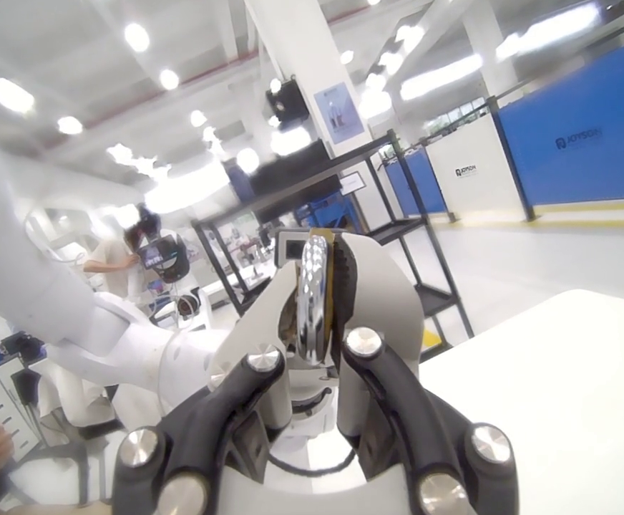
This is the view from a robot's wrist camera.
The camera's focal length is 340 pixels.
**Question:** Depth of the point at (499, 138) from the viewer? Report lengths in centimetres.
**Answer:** 300.0 cm

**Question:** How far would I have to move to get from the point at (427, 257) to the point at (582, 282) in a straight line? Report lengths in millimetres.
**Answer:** 1759 mm

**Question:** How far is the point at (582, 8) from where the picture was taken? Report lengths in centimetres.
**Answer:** 439.1 cm

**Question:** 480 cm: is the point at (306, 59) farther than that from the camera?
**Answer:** nope

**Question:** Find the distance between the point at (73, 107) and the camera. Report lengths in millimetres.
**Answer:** 4513 mm

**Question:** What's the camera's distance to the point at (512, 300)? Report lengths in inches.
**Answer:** 79.1 in

